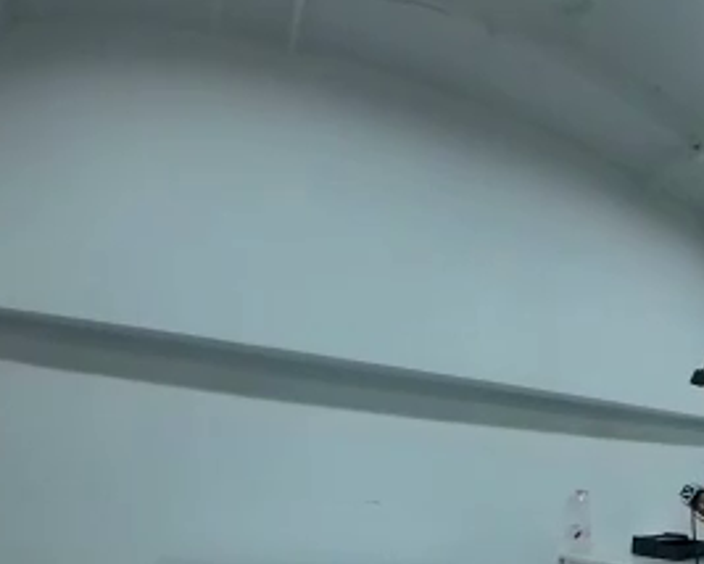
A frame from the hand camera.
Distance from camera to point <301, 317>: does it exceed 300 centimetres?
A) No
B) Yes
A
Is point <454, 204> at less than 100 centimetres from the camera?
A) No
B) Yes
A
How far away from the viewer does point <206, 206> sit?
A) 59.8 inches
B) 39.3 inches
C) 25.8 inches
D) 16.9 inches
A
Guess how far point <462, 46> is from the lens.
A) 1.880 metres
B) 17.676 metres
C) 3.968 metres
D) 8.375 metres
A
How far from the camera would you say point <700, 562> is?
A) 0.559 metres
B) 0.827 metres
B
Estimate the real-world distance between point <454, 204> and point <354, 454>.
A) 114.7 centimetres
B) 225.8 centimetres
A
